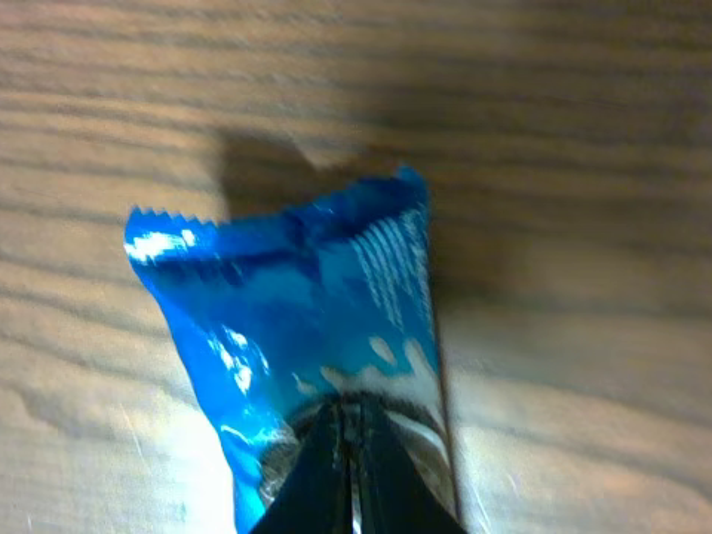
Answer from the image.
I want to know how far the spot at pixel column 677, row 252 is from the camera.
10.8 centimetres from the camera.
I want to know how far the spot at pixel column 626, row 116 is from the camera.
10.5 centimetres from the camera.
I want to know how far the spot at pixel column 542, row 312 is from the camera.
11.3 centimetres from the camera.
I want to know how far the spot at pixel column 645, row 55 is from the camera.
10.2 centimetres from the camera.
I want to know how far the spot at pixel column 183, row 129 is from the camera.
11.5 centimetres from the camera.
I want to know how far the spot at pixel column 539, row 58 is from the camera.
10.4 centimetres from the camera.
